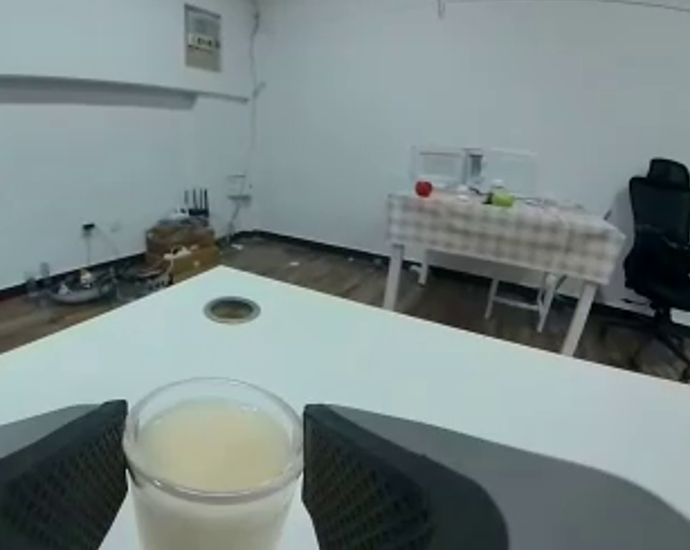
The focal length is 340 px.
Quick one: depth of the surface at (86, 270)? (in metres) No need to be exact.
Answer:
2.0
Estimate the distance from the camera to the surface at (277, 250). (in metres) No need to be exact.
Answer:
3.3
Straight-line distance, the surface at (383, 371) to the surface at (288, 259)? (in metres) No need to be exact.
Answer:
2.8
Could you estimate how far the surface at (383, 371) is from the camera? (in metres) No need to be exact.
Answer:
0.3
